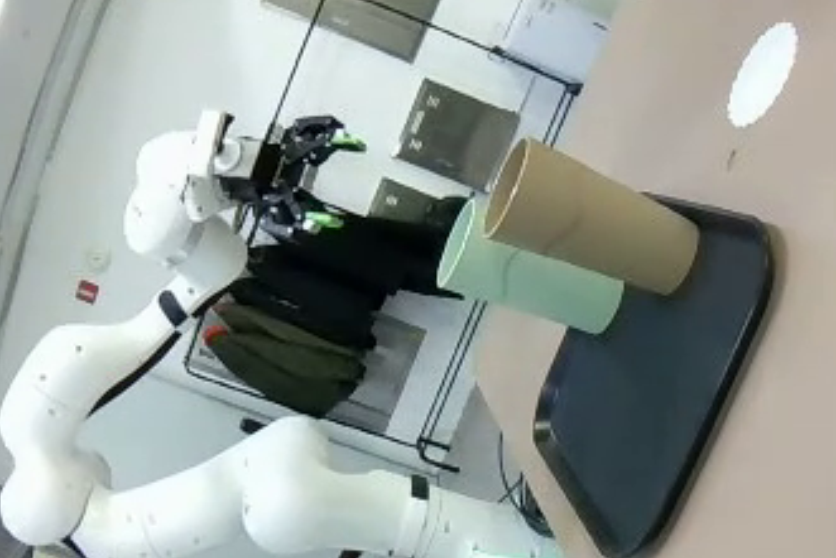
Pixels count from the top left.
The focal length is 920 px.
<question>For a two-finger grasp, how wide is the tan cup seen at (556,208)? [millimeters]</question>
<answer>I'd estimate 71 mm.</answer>
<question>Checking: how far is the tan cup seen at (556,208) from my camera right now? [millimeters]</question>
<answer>655 mm or so.</answer>
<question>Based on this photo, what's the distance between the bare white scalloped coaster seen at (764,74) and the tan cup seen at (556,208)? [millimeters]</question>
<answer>Around 215 mm.</answer>
